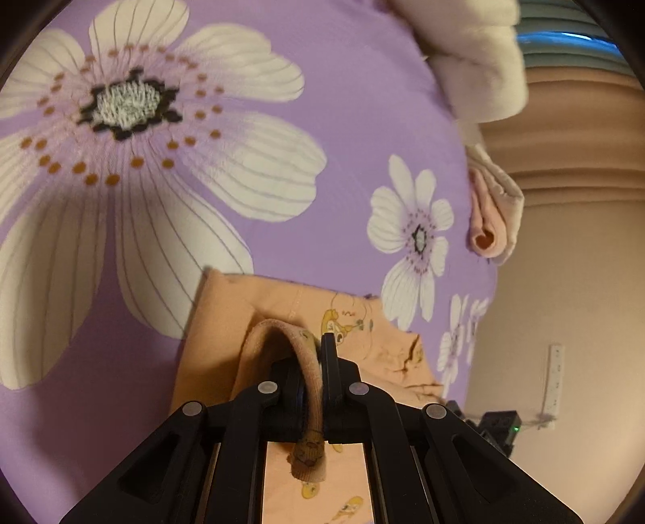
The z-distance from the camera to the spot at (136, 180) is 3.0 inches.
In the real scene, the spot at (351, 382) and the spot at (109, 258) are separated by 4.2 inches, point to point.
For the spot at (527, 282) versus the spot at (351, 382), closer to the camera is the spot at (351, 382).
The front-to-back separation from the spot at (146, 219) back to the spot at (400, 335) is 6.4 inches.
The z-distance from the camera to the spot at (109, 258) is 2.7 inches.
